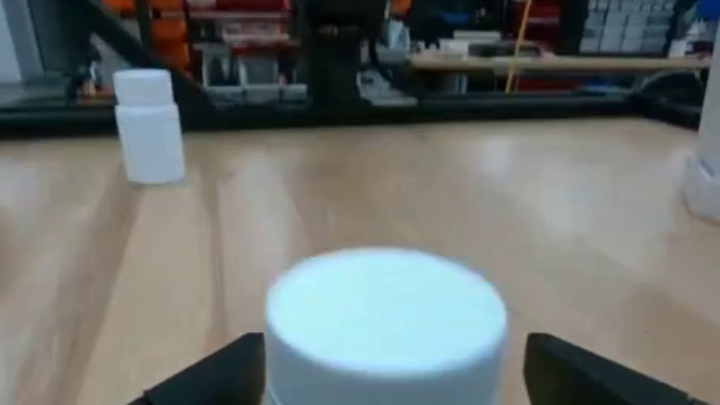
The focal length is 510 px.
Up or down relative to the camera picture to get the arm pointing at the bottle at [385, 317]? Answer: Up
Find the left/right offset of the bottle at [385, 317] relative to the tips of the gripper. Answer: Left: 5 mm
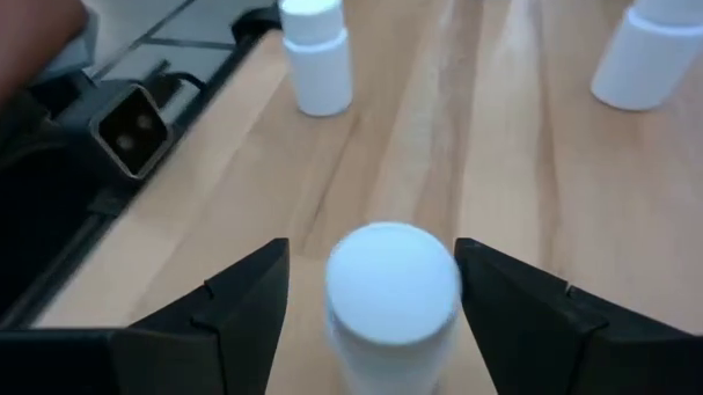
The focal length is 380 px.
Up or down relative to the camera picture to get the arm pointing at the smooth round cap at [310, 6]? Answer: Up
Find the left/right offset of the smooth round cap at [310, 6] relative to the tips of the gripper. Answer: Left: 24 mm
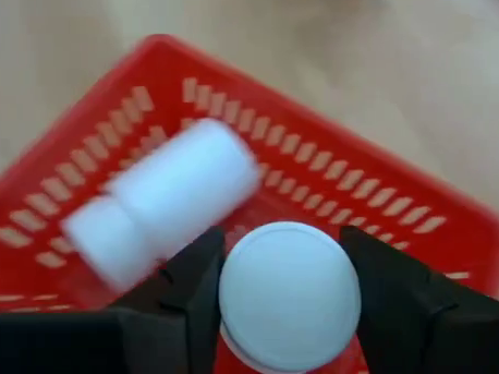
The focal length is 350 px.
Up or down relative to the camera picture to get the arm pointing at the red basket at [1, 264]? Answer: Down
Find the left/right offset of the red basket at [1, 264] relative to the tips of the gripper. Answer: Left: 91 mm
